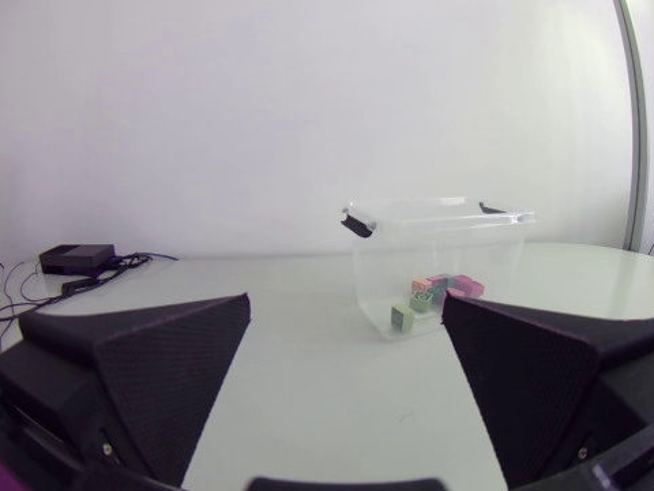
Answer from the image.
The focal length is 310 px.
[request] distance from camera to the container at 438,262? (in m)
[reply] Around 0.384 m.
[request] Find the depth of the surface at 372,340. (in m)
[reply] The depth is 0.426 m.
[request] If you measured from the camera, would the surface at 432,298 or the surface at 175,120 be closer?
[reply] The surface at 432,298, it seems.
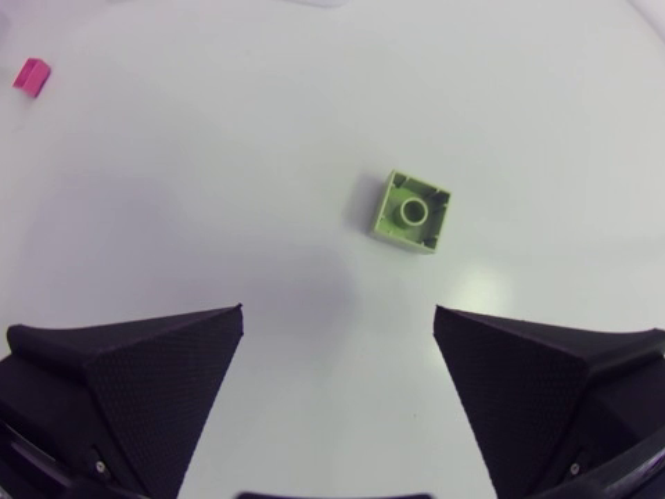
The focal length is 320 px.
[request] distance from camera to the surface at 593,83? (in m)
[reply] Around 0.174 m.
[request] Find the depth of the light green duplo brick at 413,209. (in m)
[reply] The depth is 0.149 m.
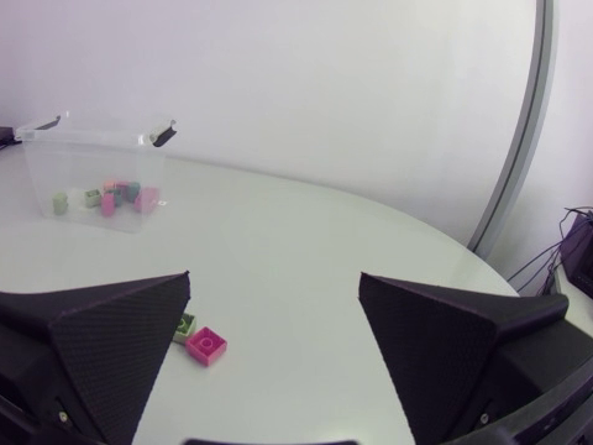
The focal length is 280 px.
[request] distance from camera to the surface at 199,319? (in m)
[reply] Around 0.313 m.
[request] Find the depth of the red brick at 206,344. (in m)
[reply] The depth is 0.272 m.
